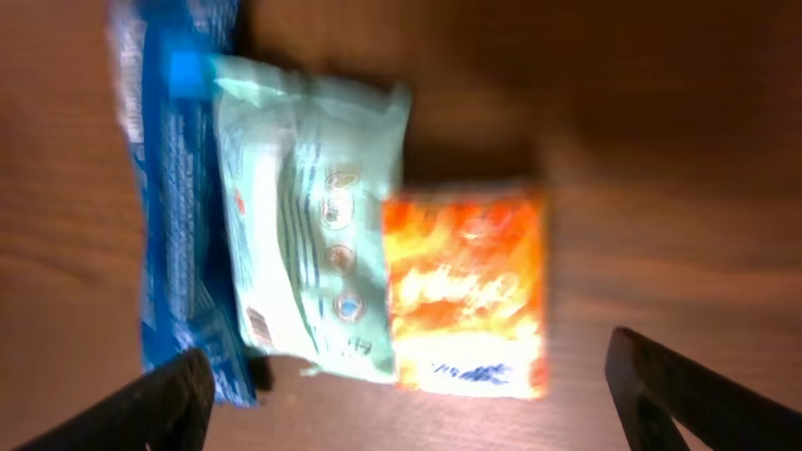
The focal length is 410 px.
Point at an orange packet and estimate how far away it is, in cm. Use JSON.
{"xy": [464, 238], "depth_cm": 13.3}
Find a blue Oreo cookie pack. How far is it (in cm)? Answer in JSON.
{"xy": [166, 30], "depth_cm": 14.3}
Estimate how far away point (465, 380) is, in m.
0.14
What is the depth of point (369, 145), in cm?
13.7
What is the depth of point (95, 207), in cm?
21.0
